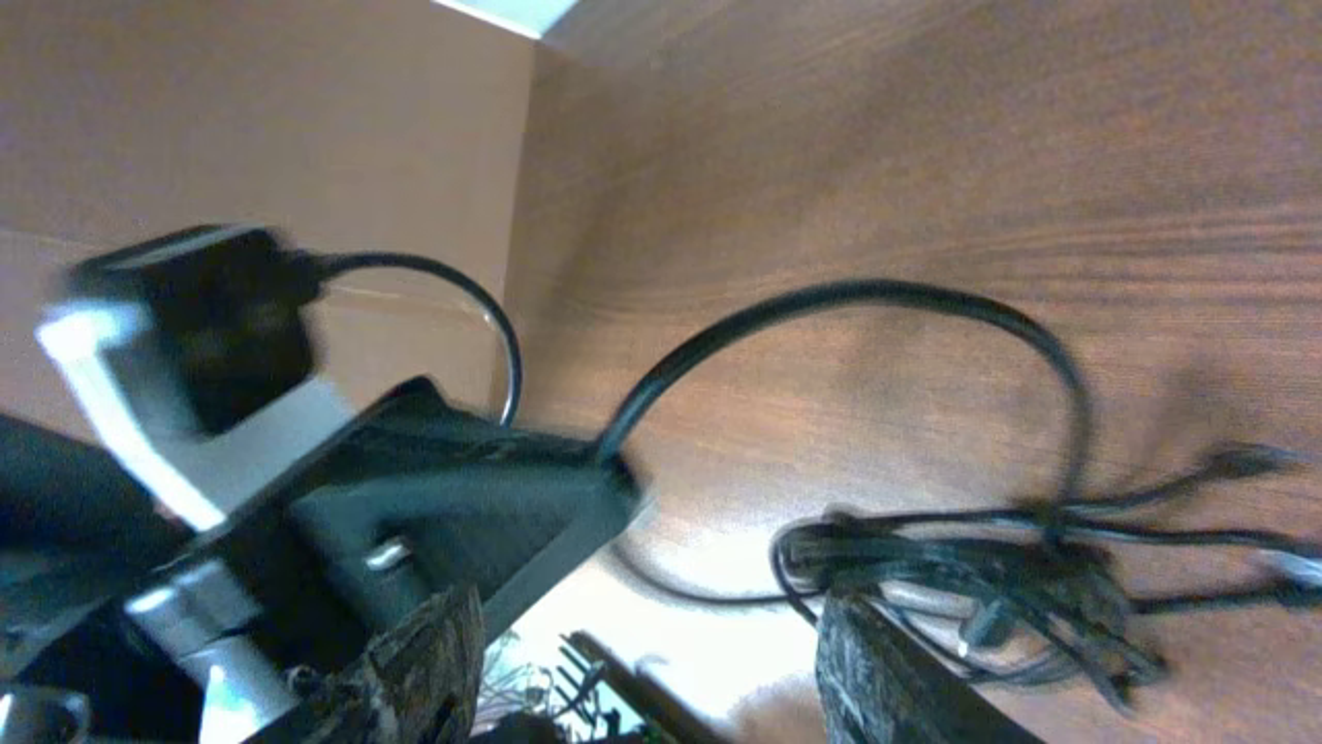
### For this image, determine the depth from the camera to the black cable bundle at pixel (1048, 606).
~29.5 centimeters

